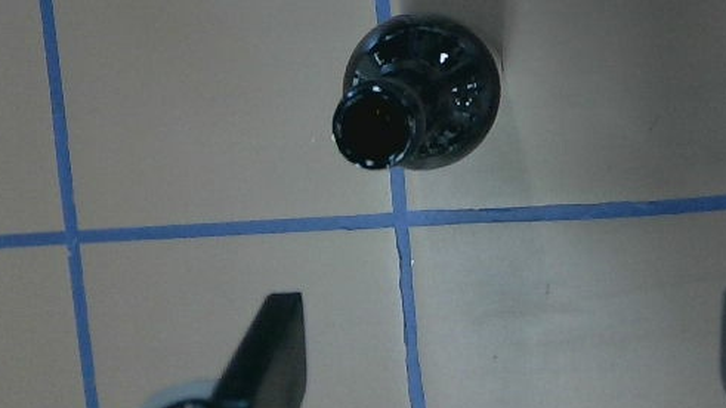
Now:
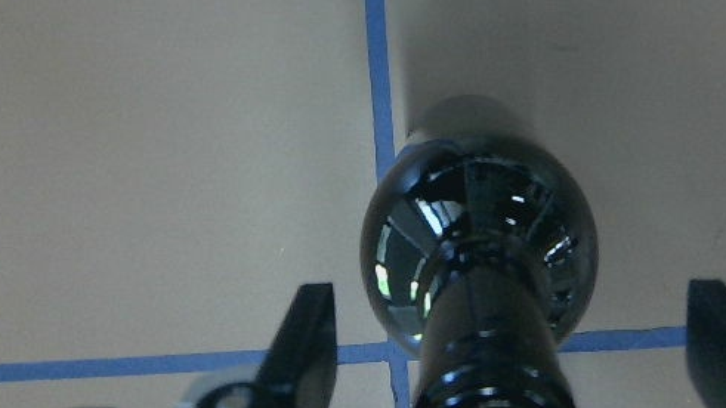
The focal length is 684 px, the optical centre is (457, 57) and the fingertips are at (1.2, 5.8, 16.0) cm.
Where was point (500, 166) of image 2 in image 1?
[437, 33]
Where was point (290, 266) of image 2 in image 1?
[318, 153]
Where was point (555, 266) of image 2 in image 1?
[463, 99]
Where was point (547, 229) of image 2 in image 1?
[462, 75]
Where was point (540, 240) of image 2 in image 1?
[455, 78]
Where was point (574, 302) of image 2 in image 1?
[475, 122]
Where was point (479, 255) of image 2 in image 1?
[406, 70]
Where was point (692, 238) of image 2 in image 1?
[631, 130]
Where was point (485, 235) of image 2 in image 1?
[415, 61]
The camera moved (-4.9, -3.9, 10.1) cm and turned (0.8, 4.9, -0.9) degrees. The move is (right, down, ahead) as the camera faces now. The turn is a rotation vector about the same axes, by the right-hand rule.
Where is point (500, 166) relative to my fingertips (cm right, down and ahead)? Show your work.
Match in image 1: (437, 33)
Lens distortion: small
Without the rotation = (437, 33) rotated by (-0.8, -4.9, 0.9) degrees = (378, 42)
Disparity in y = 42 - 166 = -124 px
Pixels from centre = 42 - 57 = -15 px
Depth = (focal length × move down - pixels from centre × move ahead) / disparity = (684 × (-3.9) - (-15) × 10.1) / (-124) = (-2667.6 - (-151.5)) / (-124) = -2516.1 / (-124) = 20.3 cm
Right of the camera = (x - centre x) × depth / focal length = (500 - 457) × 20.3 / 684 = 1.3 cm
Down from the camera = (y - centre y) × depth / focal length = (166 - 57) × 20.3 / 684 = 3.2 cm
Offset = (right, down, depth) - fingertips = (1.3, 3.2, 20.3) - (1.2, 5.8, 16.0) = (0.1, -2.6, 4.3) cm
Between the fingers? no
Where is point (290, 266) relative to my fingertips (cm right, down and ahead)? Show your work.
Match in image 1: (318, 153)
Lens distortion: small
Without the rotation = (318, 153) rotated by (-0.8, -4.9, 0.9) degrees = (254, 162)
Disparity in y = 162 - 266 = -104 px
Pixels from centre = 162 - 57 = 105 px
Depth = (focal length × move down - pixels from centre × move ahead) / disparity = (684 × (-3.9) - 105 × 10.1) / (-104) = (-2667.6 - 1060.5) / (-104) = -3728.1 / (-104) = 35.8 cm
Right of the camera = (x - centre x) × depth / focal length = (290 - 457) × 35.8 / 684 = -8.7 cm
Down from the camera = (y - centre y) × depth / focal length = (266 - 57) × 35.8 / 684 = 10.9 cm
Offset = (right, down, depth) - fingertips = (-8.7, 10.9, 35.8) - (1.2, 5.8, 16.0) = (-9.9, 5.1, 19.8) cm
Between the fingers? no
